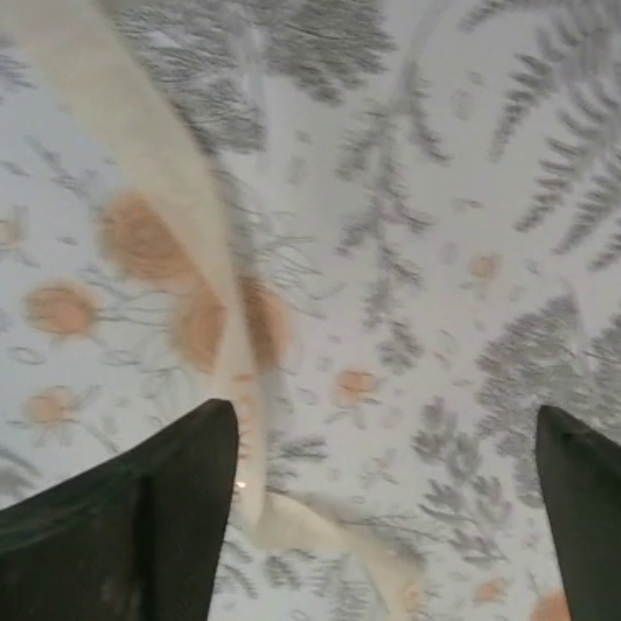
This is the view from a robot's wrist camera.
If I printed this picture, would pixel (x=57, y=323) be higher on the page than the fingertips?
yes
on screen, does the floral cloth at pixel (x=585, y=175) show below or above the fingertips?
above
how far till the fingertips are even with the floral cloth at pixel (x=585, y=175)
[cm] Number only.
11.6
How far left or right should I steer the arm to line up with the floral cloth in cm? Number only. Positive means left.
-7.3
